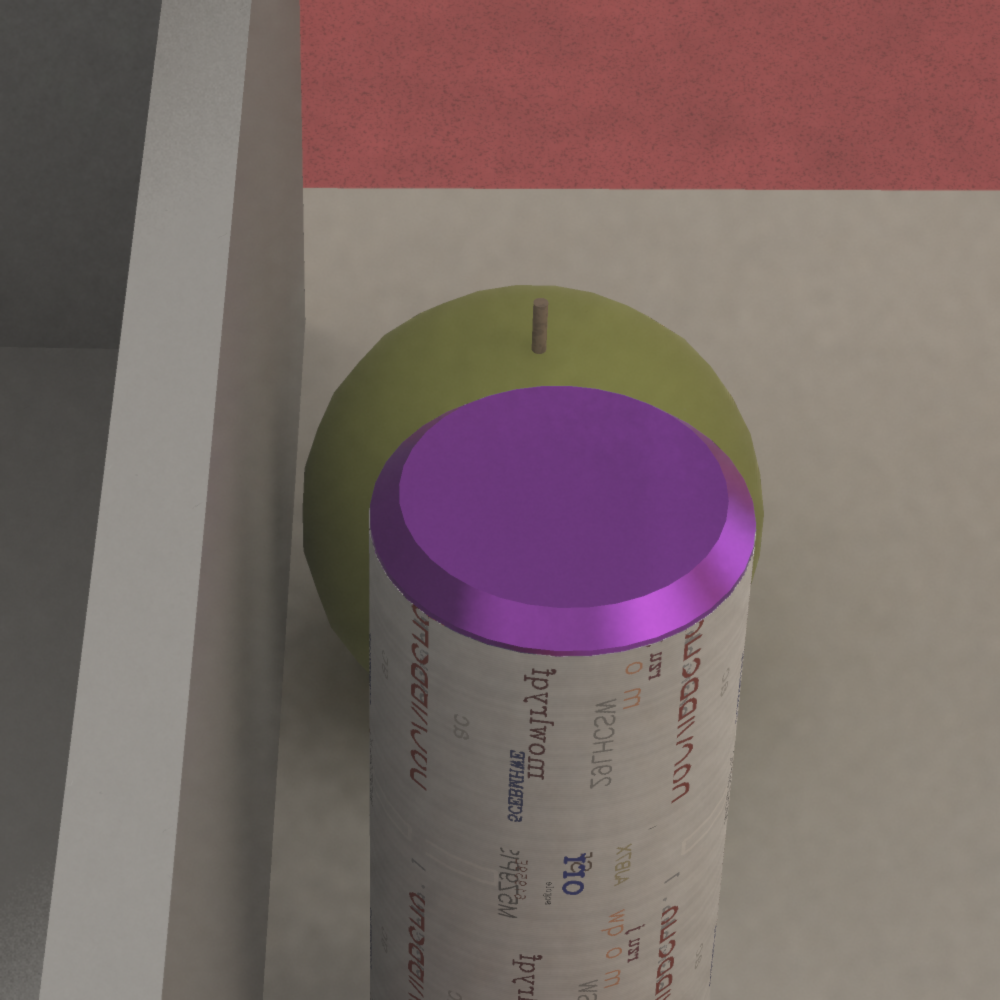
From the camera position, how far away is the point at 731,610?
0.474 metres

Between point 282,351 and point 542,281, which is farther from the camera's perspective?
point 542,281

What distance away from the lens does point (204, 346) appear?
1.452 ft

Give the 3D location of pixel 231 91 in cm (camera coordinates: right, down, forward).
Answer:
(-3.7, -5.6, 48.3)

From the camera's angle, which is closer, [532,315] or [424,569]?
[424,569]

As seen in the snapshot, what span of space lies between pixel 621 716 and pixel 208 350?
77mm

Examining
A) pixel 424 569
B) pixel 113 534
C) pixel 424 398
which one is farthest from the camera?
pixel 424 398

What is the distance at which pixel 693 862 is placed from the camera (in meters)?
0.503

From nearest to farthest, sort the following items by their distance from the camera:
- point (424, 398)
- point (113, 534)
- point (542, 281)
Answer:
point (113, 534), point (424, 398), point (542, 281)

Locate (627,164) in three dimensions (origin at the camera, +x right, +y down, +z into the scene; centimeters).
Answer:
(6.9, -18.2, 189.7)

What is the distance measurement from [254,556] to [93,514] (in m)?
0.138

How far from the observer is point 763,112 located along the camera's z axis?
1935 mm

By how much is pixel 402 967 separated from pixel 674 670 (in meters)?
0.079

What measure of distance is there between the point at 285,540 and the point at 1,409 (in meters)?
0.080

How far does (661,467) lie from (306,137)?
144.5cm

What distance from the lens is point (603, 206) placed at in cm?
74.4

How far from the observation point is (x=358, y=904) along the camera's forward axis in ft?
1.963

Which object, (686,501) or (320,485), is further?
(320,485)

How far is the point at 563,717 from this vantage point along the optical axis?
1.539 ft

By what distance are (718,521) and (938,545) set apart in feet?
0.662

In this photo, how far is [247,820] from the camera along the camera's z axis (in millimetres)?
526

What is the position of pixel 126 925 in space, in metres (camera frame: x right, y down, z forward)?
(-0.040, 0.045, 0.372)

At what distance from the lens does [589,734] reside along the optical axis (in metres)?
0.471
